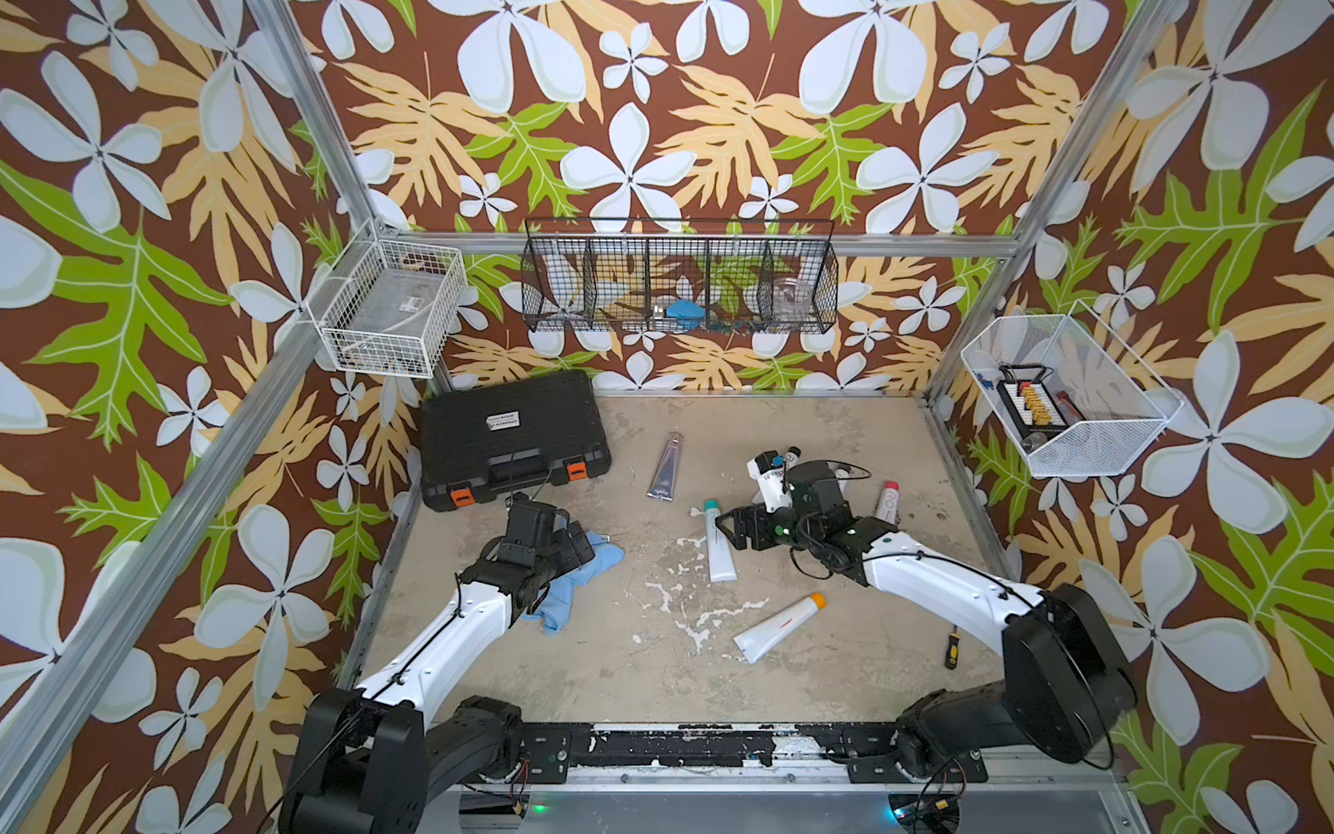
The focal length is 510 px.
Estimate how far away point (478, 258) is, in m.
0.995
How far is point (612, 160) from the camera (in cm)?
85.0
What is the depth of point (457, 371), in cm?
122.0
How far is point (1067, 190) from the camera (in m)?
0.860
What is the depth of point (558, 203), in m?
0.909
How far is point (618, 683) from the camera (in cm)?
82.4
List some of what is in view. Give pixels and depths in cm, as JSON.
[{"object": "silver purple toothpaste tube", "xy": [661, 488], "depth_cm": 105.7}, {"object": "black base rail", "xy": [867, 752], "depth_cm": 75.7}, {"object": "blue object in basket", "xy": [689, 313], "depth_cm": 96.0}, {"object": "black box yellow items", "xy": [1036, 413], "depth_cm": 82.4}, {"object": "black tool case orange latches", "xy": [498, 437], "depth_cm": 104.4}, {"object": "white tube orange cap", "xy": [754, 639], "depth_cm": 85.7}]
